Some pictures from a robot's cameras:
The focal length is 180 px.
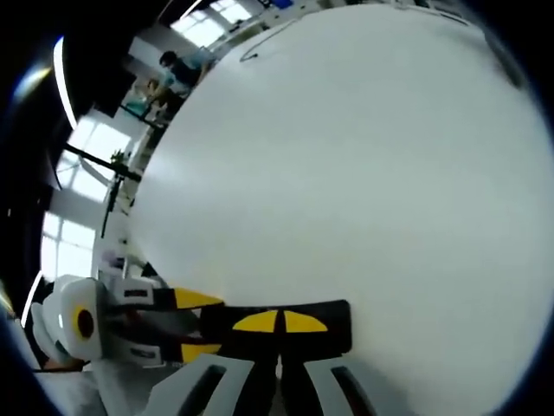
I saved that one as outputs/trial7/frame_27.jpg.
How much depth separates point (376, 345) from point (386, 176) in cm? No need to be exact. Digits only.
3
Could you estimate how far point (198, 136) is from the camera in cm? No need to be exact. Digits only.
35
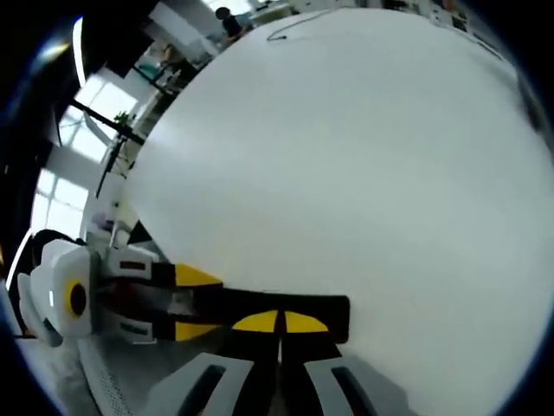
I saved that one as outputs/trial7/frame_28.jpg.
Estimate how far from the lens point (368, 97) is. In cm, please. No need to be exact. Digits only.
16
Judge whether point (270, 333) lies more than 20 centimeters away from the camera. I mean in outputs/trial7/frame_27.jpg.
Nope.
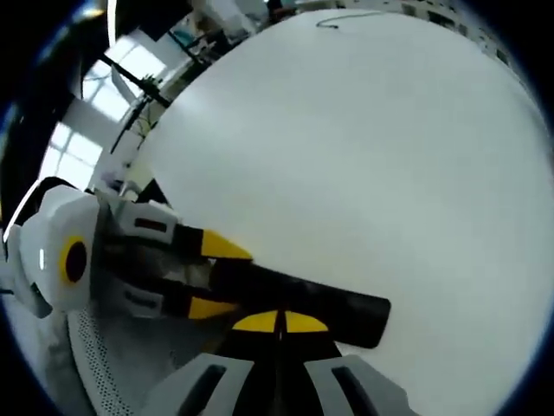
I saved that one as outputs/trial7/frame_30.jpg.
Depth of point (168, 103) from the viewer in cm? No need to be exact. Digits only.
64
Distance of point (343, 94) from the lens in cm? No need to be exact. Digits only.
18
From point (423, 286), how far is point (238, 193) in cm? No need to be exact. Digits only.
20
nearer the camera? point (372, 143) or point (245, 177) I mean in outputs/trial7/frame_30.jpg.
point (372, 143)
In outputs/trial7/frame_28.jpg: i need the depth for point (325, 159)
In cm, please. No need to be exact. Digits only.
16
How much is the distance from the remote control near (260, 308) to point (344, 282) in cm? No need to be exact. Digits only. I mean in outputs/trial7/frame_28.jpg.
7
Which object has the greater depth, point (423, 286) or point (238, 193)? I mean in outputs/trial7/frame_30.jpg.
point (238, 193)
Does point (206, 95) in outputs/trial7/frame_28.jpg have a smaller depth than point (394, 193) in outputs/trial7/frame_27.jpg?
Nope.
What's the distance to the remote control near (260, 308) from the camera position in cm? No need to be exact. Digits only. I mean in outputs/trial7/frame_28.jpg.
13
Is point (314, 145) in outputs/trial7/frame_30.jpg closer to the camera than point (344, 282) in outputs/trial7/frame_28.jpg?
Nope.
